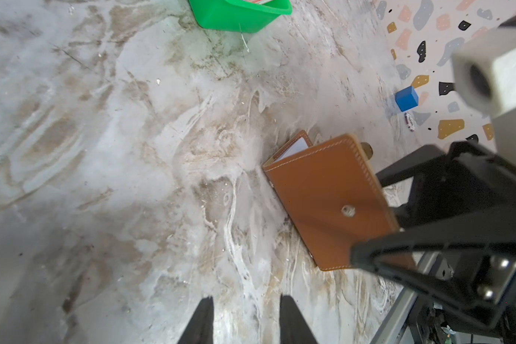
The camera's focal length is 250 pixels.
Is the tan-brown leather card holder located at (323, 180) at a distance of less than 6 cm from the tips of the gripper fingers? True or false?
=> False
